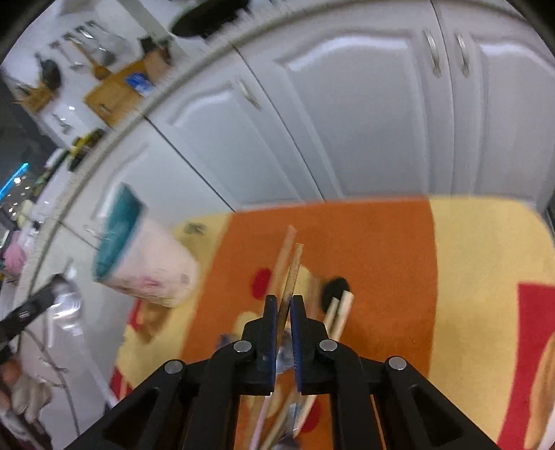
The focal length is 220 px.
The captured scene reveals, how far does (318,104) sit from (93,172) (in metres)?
0.675

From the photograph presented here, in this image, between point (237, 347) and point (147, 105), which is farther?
point (147, 105)

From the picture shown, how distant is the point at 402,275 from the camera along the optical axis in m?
0.167

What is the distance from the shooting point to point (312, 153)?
627 millimetres

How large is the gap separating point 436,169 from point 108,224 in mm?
753

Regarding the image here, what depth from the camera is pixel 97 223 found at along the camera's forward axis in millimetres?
519

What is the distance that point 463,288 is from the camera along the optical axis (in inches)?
5.14

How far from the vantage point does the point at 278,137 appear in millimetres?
614

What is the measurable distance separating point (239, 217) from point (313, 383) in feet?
0.904

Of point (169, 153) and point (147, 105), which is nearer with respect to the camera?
point (147, 105)

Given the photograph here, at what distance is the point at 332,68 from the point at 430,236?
1.368 ft

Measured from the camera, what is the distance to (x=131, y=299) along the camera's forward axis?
1.977 feet

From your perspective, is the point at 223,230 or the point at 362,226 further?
the point at 223,230

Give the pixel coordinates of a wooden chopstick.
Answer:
(294,267)

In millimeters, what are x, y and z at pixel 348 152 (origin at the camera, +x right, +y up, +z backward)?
(196, 207, -580)

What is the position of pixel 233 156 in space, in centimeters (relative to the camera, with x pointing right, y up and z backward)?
(-15.2, 24.0, -73.8)

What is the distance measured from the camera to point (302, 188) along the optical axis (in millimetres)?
778

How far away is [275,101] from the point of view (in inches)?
20.09
